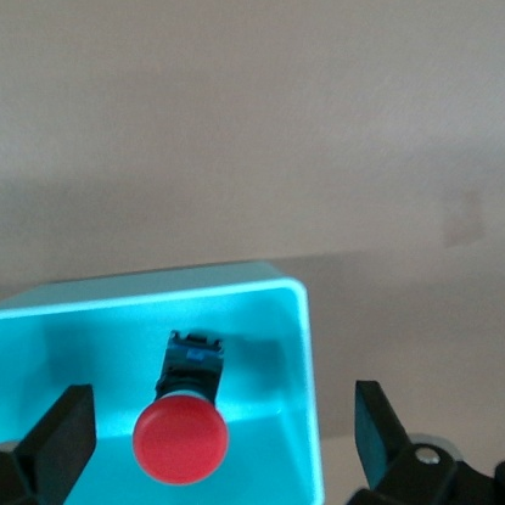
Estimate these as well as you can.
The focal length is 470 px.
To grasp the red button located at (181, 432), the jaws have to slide left.
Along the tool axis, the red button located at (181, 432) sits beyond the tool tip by 0.017 meters.
